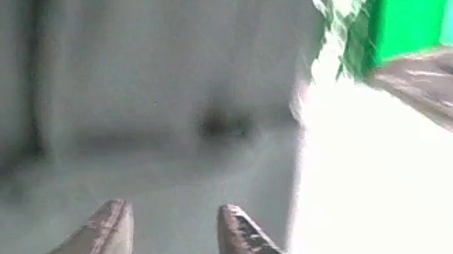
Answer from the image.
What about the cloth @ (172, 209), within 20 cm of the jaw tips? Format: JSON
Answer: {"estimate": true}
